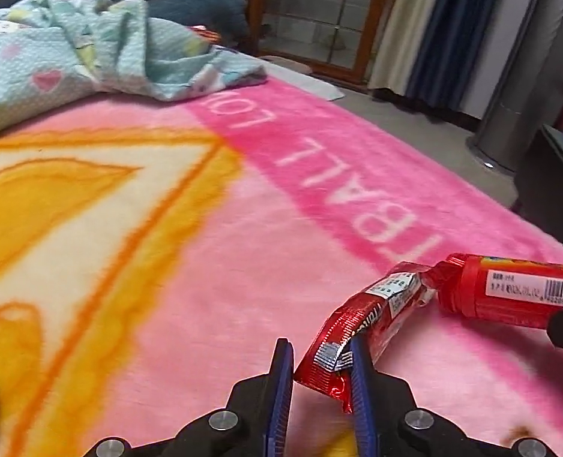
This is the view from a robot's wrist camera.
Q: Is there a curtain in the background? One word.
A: Yes
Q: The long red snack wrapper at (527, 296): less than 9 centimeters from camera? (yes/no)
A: No
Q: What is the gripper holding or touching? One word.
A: Wrapper
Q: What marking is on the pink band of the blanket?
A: It has pale capital letters, including "BALL".
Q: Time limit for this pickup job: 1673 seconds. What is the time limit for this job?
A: 1673 seconds
